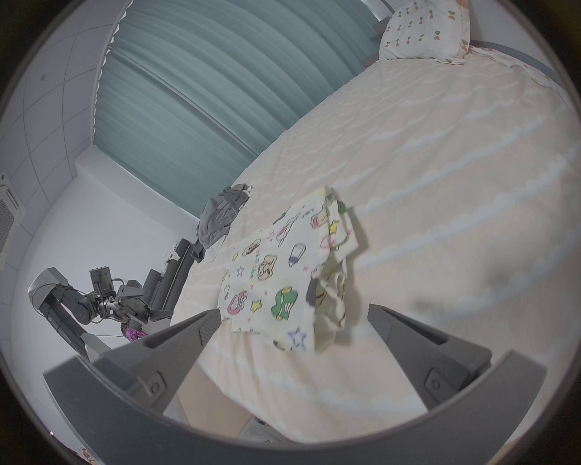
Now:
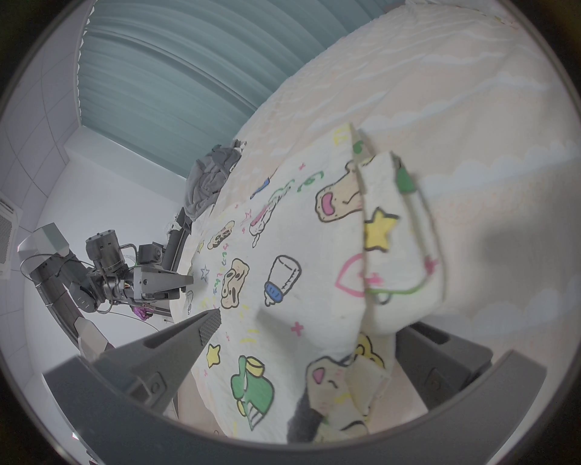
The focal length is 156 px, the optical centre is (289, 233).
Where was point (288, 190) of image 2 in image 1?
[297, 218]
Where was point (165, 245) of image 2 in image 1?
[163, 274]
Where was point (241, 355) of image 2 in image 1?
[278, 292]
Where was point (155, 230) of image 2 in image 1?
[152, 260]
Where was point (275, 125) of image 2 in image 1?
[279, 176]
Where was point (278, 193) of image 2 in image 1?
[292, 220]
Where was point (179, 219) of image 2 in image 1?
[178, 249]
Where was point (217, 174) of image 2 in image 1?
[228, 211]
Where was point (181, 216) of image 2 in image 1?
[181, 246]
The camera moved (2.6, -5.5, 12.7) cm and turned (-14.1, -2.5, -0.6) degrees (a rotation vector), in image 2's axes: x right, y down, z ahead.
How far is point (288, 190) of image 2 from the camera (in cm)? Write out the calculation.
Same point in image 1: (297, 218)
Lens distortion: small
Corrected for the turn = (297, 218) rotated by (14.1, 2.5, 0.6) degrees = (305, 177)
Disparity in x = 305 − 288 = 17 px
Pixels from centre = 305 − 289 = 16 px
Depth = (focal length × move right − pixels from centre × move ahead) ÷ disparity = (156 × 2.6 − 16 × 12.7) ÷ 17 = (405.6 − 203.2) ÷ 17 = 202.4 ÷ 17 = 11.9 cm
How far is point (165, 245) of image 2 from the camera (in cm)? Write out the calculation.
Same point in image 1: (163, 274)
Lens distortion: too large to triangulate
Depth by eye ≈ 193.7 cm
